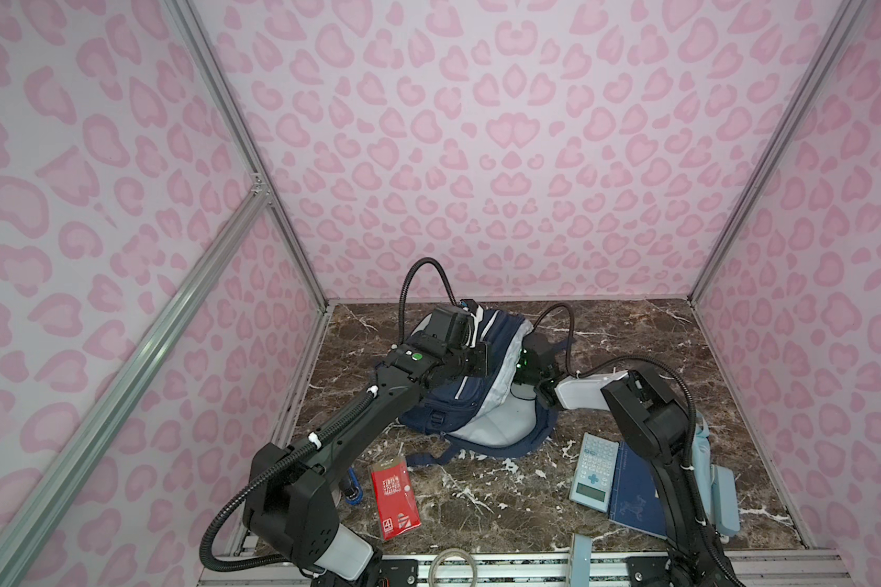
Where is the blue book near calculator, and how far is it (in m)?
(635, 501), 0.834 m
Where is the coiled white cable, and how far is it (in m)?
(447, 551), 0.765 m
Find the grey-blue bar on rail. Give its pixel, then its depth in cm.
(580, 570), 75.1 cm
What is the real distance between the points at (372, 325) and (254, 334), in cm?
31.8
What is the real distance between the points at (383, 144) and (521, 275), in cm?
52.7
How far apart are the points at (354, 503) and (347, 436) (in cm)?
46.1
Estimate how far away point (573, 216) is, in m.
1.057
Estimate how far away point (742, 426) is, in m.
0.953
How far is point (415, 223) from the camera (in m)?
1.063
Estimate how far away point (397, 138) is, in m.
0.905
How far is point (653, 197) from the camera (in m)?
1.013
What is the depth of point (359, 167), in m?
0.945
